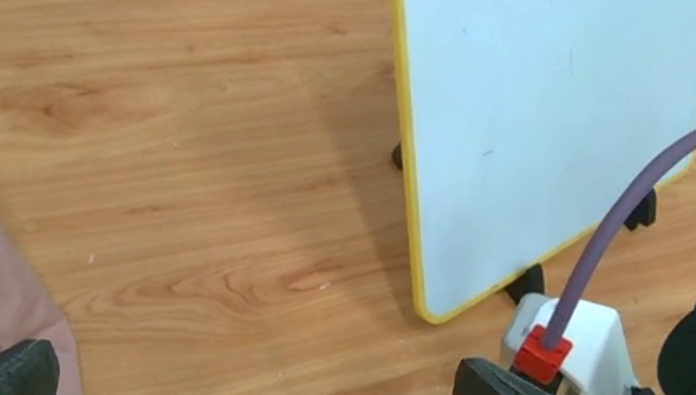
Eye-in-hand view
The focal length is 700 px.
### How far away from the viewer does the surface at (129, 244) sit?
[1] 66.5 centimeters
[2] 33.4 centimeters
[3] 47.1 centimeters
3

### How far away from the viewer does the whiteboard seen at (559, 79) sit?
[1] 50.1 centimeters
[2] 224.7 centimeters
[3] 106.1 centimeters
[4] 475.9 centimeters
1

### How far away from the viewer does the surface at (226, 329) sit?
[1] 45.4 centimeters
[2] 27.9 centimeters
1

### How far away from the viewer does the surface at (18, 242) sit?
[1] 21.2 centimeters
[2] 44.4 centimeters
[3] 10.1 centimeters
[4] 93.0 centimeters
2

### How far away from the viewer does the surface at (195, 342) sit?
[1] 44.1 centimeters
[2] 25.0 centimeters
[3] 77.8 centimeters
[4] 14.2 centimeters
1

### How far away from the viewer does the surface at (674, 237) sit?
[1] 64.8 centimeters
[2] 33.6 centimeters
1

